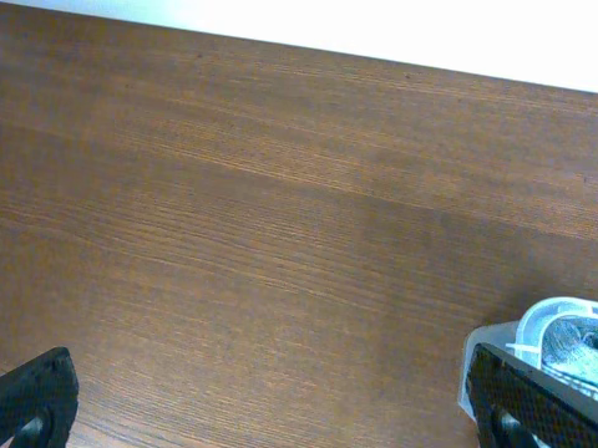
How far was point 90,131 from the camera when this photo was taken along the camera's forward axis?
41.9 centimetres

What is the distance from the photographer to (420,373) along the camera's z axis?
0.36m

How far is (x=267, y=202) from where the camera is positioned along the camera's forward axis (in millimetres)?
395

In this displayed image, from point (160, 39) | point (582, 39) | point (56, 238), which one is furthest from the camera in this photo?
point (160, 39)

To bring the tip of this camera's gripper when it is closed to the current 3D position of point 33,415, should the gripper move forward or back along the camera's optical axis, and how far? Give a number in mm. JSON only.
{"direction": "back", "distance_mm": 19}

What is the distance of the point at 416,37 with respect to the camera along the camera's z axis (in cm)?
39.0

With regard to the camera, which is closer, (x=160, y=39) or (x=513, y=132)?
(x=513, y=132)

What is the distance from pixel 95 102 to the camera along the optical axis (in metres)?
0.43

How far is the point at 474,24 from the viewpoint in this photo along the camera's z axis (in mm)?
362

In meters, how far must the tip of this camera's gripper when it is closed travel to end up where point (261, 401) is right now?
0.29

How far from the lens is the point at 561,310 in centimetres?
23.3

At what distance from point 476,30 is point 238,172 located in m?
0.25

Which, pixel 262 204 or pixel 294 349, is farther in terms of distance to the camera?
pixel 262 204

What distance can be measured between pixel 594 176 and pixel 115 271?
0.46m

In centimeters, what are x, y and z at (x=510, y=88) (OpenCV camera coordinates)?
(21.0, -13.5, 41.5)

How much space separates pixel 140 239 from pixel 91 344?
0.11 m

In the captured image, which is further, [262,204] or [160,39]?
[160,39]

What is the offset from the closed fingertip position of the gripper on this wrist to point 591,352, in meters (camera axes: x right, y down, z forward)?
(0.171, 0.039, 0.140)

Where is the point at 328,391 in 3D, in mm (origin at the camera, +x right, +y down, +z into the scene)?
(25, 146, 354)

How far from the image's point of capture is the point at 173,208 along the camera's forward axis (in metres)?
0.40

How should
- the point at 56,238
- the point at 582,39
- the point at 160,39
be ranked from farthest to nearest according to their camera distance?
the point at 160,39
the point at 56,238
the point at 582,39

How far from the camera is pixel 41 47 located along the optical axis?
0.45 meters

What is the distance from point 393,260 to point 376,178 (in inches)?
3.18

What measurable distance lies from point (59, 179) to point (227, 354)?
25.2 centimetres

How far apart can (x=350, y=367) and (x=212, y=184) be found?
21.6 centimetres

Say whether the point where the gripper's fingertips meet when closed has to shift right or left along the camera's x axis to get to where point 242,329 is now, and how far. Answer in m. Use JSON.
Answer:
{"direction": "left", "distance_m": 0.045}

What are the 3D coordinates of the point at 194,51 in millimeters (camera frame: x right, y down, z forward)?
(-114, -189, 436)
